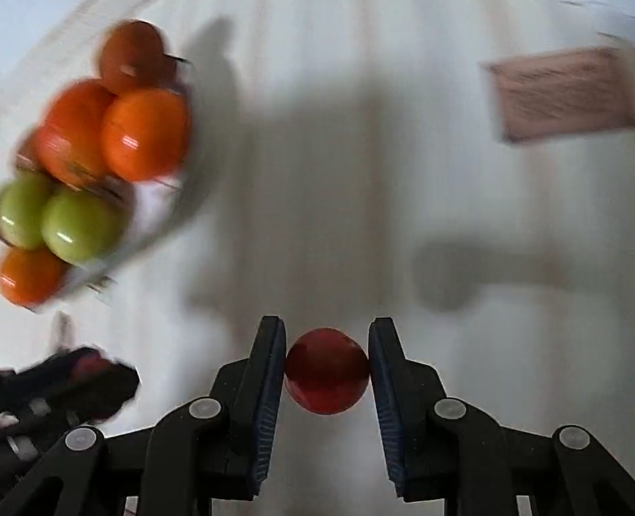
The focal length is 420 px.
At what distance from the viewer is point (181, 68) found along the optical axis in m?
0.254

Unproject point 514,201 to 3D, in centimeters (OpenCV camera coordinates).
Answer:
(9.0, -2.5, 17.4)

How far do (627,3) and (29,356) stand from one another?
1.817 feet

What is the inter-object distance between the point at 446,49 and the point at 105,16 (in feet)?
1.279

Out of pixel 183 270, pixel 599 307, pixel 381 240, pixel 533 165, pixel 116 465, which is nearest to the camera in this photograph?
pixel 116 465

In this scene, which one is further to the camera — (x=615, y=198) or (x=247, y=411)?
(x=615, y=198)

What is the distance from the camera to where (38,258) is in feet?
0.913

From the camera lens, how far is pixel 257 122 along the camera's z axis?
9.88 inches

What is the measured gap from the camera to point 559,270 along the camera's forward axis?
16.0 centimetres

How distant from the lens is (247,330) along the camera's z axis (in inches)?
8.95

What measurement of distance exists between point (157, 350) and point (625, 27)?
1.113 feet

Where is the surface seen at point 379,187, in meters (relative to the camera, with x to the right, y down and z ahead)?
(0.031, -0.035, 0.206)

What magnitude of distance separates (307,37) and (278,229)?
5.14 inches

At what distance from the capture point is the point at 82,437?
6.7cm

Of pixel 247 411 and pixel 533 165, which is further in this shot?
pixel 533 165

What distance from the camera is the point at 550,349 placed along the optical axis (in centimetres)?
15.6

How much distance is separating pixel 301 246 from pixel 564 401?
0.152 m

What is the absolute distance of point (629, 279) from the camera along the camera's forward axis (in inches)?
5.66

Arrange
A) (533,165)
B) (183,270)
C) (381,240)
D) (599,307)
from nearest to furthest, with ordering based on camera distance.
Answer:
(599,307) → (533,165) → (381,240) → (183,270)

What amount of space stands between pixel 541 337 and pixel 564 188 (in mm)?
68

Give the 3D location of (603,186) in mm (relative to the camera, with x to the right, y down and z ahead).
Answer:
(129, -30, 154)

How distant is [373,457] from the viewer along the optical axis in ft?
0.600

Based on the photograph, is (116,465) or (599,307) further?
(599,307)
